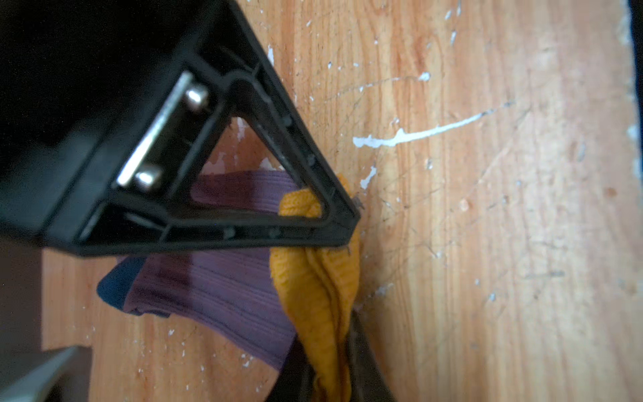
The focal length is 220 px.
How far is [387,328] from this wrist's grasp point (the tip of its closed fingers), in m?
0.028

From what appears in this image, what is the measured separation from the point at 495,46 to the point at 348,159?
6.7 centimetres

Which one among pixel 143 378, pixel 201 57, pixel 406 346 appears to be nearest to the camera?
pixel 201 57

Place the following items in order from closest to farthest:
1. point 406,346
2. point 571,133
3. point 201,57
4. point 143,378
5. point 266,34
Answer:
point 201,57, point 571,133, point 406,346, point 266,34, point 143,378

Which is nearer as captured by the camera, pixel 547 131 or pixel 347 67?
pixel 547 131

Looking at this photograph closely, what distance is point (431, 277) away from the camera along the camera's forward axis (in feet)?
0.296

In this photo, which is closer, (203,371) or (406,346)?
(406,346)

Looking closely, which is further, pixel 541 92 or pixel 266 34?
pixel 266 34

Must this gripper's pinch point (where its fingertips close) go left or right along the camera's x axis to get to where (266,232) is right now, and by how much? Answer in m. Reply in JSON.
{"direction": "left", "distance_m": 0.019}

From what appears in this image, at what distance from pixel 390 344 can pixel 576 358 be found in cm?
5.9

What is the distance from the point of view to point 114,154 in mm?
46

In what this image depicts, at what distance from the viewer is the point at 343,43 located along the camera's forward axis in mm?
109

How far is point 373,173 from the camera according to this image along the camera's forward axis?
0.101 m

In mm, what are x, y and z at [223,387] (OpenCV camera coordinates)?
(-64, 113, 141)

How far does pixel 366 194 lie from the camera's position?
103 millimetres

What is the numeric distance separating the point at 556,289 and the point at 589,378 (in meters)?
0.026

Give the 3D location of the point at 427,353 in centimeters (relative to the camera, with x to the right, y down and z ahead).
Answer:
(4.0, 6.0, 9.0)

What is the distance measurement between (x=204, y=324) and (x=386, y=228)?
0.127m

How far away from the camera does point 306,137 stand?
0.075 m

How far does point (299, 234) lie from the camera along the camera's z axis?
79 mm

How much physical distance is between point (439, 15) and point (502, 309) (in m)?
0.108

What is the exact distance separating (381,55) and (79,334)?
1.218 feet

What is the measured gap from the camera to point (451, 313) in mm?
87

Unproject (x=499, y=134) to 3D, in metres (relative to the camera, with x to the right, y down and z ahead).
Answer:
(0.062, -0.020, 0.082)

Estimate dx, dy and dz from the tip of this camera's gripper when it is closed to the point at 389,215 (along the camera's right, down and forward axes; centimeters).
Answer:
(2.8, -4.2, 0.4)

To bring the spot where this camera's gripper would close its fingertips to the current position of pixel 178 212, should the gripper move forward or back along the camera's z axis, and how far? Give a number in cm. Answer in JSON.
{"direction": "back", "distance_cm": 3.7}

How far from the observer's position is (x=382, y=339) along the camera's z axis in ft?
0.322
